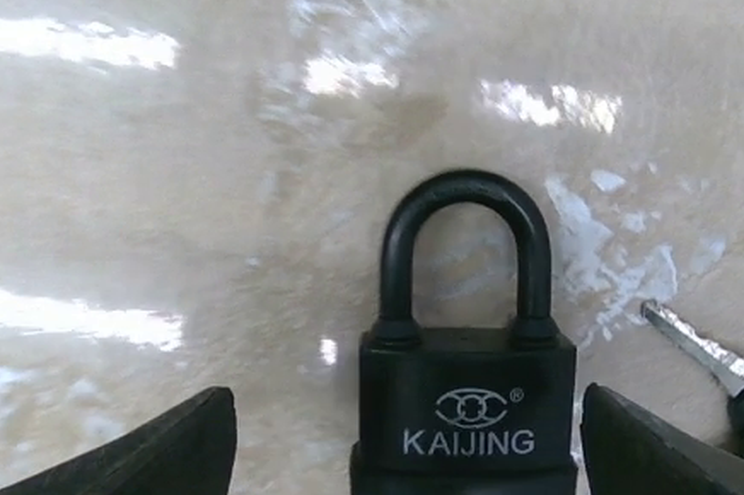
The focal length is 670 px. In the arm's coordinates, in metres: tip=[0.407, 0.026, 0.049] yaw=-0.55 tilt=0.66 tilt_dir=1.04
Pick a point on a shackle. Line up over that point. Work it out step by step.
Shackle: at (458, 186)
Spot straight below the gripper: (407, 390)
Offset right in the picture ~ 0.013 m
Offset up in the picture ~ 0.046 m
Picture right, in the arm's axes = (cos(yaw), sin(yaw)) = (cos(-0.55), sin(-0.55)) = (0.853, -0.523)
Picture up, in the arm's axes = (-sin(yaw), cos(yaw)) = (0.523, 0.853)
Move = offset right * picture right + offset up * picture up = 0.013 * (0.853, -0.523) + 0.046 * (0.523, 0.853) = (0.035, 0.032) m
New position = tip + move = (0.407, 0.026) + (0.035, 0.032) = (0.442, 0.058) m
Distance to move = sqrt(0.035**2 + 0.032**2) = 0.047 m
Lined up before moving (within 0.02 m)? 0.047 >= 0.02, so no
